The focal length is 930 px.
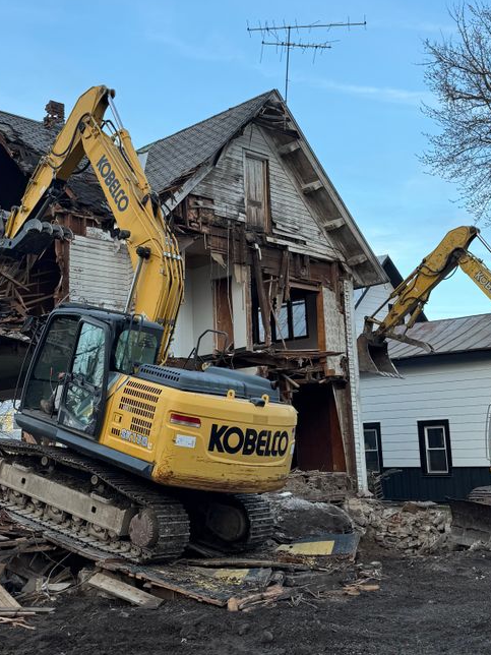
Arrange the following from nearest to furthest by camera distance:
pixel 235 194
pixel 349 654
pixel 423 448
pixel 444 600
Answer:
pixel 349 654
pixel 444 600
pixel 235 194
pixel 423 448

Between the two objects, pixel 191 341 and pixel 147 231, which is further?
pixel 191 341

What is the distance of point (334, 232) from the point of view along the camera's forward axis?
2075 centimetres

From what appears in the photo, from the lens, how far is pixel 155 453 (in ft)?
31.2

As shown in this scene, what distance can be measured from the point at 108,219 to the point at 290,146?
196 inches

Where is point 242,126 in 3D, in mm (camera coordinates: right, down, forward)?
(-61, -4036, 18488)

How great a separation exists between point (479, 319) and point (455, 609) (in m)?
18.1

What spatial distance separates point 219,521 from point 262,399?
1.94m

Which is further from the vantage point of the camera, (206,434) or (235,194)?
(235,194)

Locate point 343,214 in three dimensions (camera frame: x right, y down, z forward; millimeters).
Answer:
(2143, -2504, 20505)

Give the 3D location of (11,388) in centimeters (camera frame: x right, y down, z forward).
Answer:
(-524, 135, 2075)

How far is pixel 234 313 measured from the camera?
1864 centimetres

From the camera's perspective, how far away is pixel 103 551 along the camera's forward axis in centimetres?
1015

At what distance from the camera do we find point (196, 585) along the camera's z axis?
30.6ft

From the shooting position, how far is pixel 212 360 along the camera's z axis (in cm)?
1746

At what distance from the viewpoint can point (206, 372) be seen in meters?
10.4

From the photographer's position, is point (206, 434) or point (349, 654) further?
point (206, 434)

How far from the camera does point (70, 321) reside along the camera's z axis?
10951mm

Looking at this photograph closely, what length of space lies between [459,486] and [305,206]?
927 centimetres

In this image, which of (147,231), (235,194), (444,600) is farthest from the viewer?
(235,194)

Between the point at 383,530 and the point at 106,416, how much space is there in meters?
6.05

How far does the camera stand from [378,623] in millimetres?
8207

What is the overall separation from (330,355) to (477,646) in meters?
11.1
